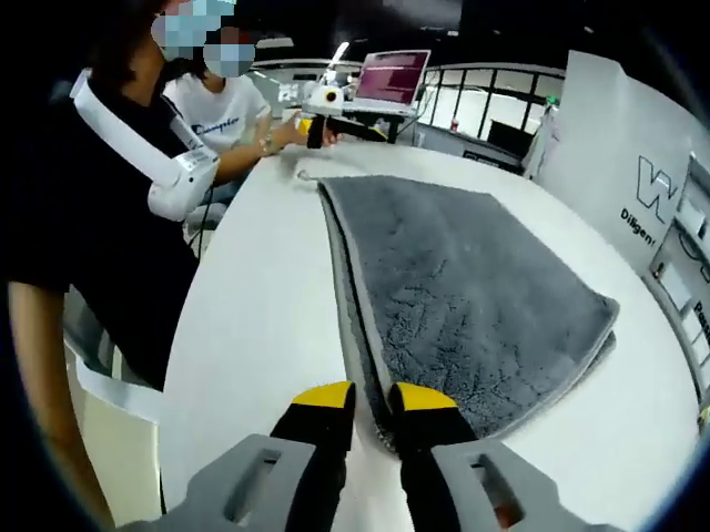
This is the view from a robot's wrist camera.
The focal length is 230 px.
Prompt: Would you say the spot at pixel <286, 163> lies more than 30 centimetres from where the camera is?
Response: yes

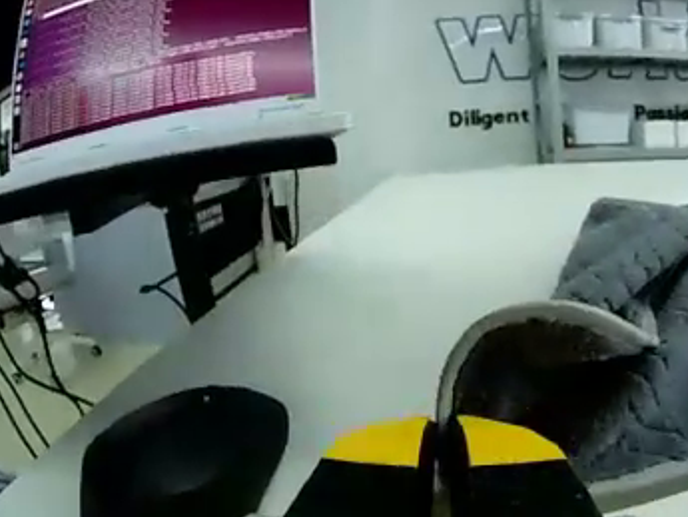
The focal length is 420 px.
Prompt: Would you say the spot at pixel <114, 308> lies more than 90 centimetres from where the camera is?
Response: yes

